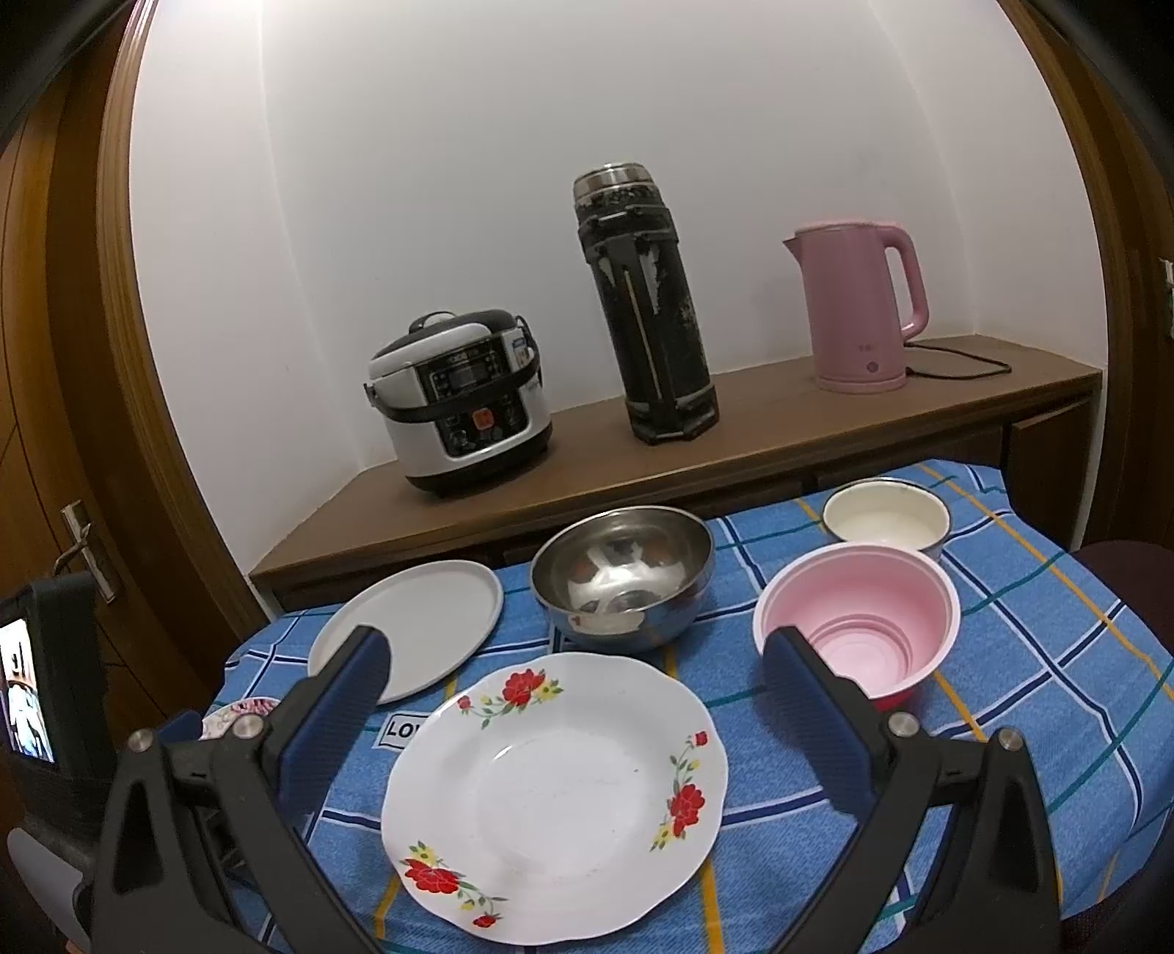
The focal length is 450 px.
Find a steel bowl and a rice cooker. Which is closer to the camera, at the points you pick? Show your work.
Steel bowl: pixel (621, 581), depth ≈ 33.2 cm
Rice cooker: pixel (454, 389), depth ≈ 47.7 cm
Depths: 33.2 < 47.7
Closer to the camera: steel bowl
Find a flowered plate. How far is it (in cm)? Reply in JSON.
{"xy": [556, 800], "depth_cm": 19.9}
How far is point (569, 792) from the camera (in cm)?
20.2
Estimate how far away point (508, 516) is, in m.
0.453
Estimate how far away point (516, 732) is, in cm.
24.3
